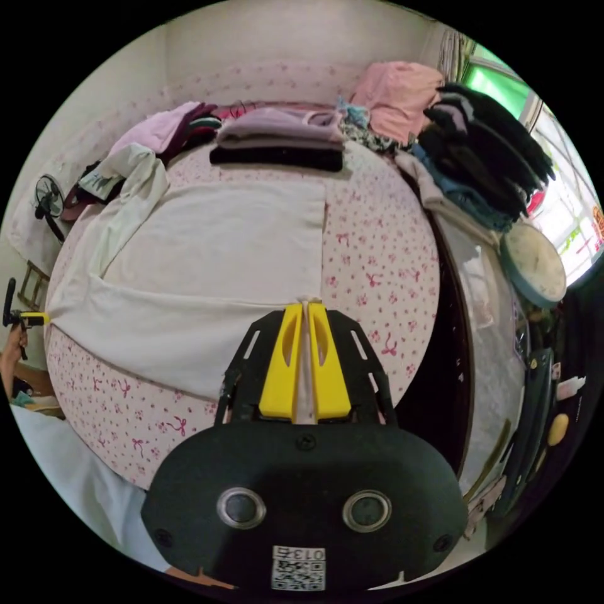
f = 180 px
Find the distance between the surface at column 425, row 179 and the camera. 0.335 meters
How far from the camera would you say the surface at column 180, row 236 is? 0.278 meters
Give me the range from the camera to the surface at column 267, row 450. 0.042 meters
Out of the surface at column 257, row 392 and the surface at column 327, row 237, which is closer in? the surface at column 257, row 392
